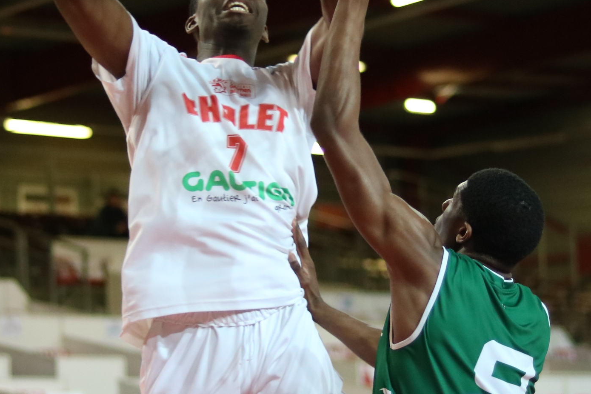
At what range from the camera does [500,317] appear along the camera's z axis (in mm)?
3481

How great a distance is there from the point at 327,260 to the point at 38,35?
5.15 m

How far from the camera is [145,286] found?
12.1ft

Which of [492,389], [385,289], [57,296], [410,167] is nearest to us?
[492,389]

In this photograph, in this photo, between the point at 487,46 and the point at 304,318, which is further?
the point at 487,46

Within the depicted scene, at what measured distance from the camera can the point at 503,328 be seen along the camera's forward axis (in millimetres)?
3467

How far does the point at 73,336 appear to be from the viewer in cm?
1414

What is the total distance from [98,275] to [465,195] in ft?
45.4

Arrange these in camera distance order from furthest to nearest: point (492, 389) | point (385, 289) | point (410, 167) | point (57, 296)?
point (410, 167), point (385, 289), point (57, 296), point (492, 389)

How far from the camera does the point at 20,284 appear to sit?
16.3 metres

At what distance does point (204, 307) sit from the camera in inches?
144

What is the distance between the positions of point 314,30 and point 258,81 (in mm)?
211

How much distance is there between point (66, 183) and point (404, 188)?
25.7 ft

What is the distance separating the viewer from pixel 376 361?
12.0ft

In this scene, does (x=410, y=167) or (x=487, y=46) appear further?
(x=410, y=167)

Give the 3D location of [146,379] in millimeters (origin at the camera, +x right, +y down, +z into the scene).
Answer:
(-389, 476, 3702)

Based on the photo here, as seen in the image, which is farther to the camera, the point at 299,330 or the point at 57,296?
the point at 57,296

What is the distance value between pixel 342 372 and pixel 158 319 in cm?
1130

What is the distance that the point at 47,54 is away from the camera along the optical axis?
21.2 metres

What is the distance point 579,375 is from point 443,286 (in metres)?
12.1

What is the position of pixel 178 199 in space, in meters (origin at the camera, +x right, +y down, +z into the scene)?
(-0.31, 0.01, 3.74)

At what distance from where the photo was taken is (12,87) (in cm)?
2175

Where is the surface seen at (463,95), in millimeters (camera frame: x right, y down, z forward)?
(3064, -1845, 25762)
